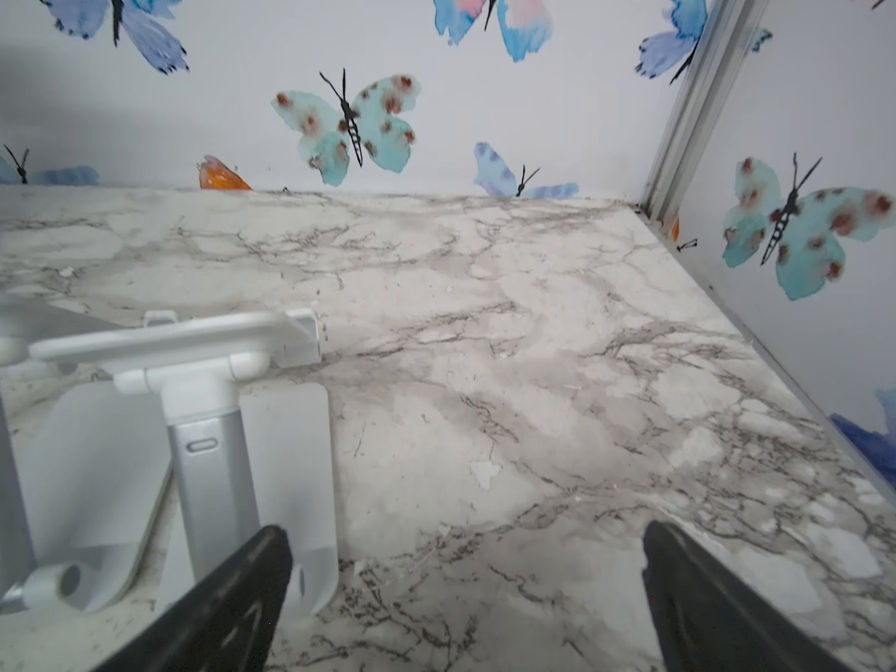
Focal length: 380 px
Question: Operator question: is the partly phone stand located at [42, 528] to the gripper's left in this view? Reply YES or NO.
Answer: YES

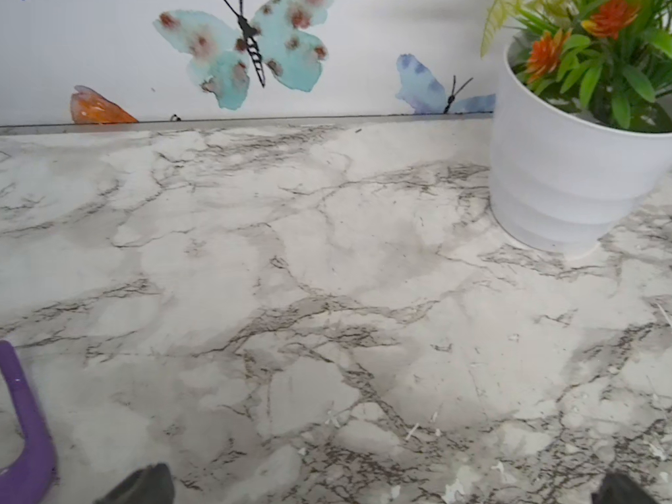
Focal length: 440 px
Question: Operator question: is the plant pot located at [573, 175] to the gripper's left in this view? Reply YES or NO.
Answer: NO

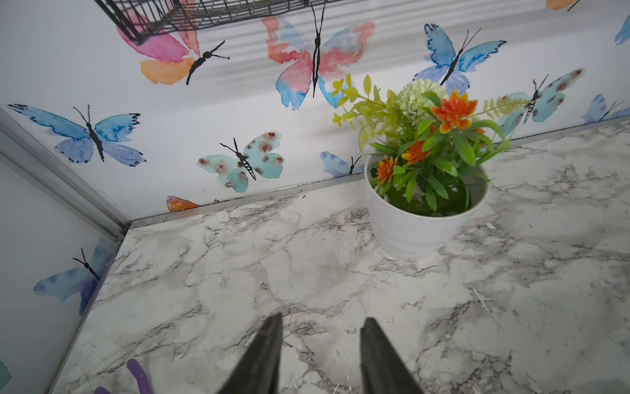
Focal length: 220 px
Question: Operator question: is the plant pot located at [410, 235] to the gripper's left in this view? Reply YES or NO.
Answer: NO

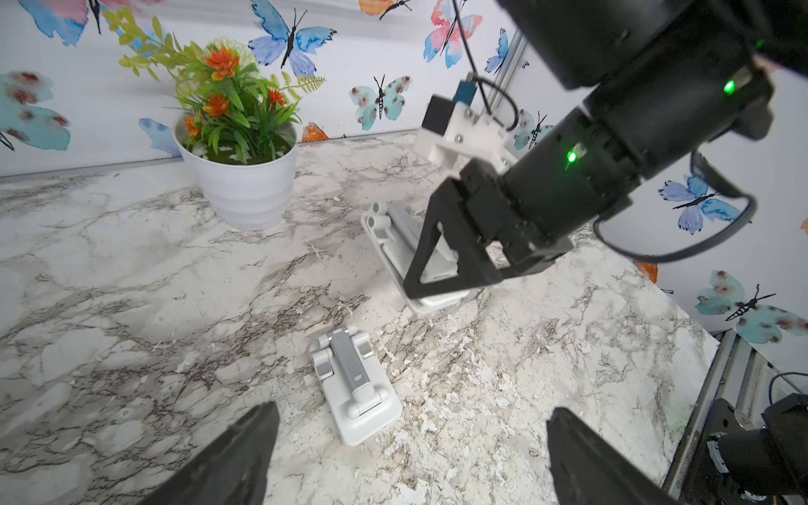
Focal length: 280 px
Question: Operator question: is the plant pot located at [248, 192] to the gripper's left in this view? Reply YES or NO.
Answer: YES

